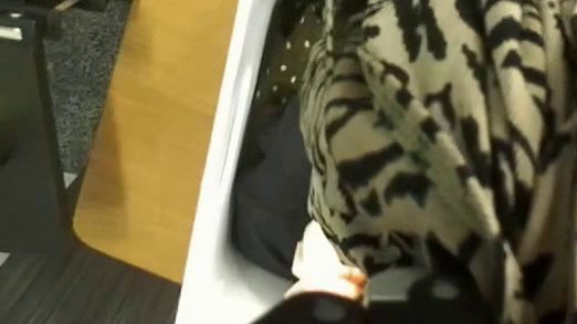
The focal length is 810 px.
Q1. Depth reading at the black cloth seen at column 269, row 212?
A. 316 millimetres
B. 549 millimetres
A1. B

